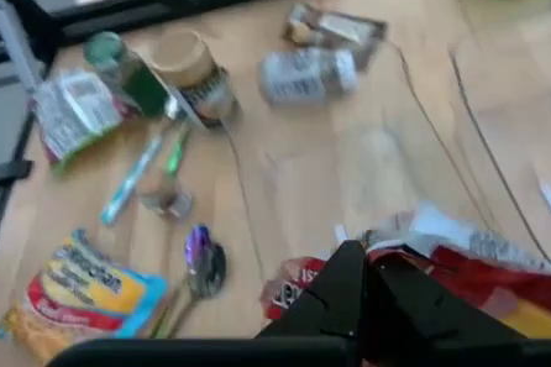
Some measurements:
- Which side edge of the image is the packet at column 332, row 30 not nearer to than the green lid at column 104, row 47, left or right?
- Left.
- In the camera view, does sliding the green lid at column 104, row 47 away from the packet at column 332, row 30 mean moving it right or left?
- Left.
